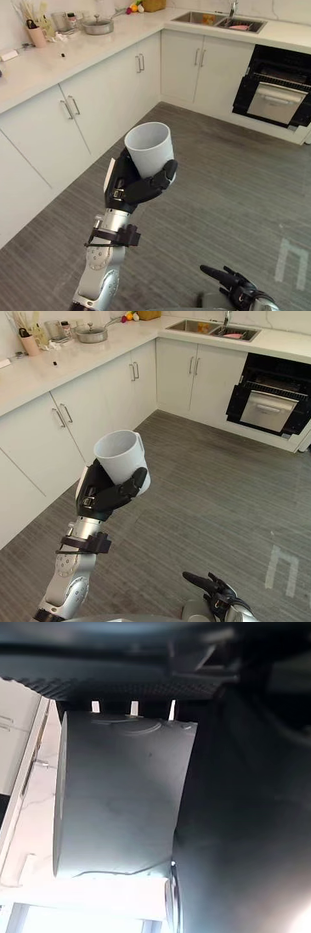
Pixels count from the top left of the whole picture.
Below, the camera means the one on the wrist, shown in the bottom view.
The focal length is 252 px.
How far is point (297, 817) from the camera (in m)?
0.046
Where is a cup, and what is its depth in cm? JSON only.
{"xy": [120, 791], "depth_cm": 7.9}
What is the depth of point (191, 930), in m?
0.067
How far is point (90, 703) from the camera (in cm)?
9.2
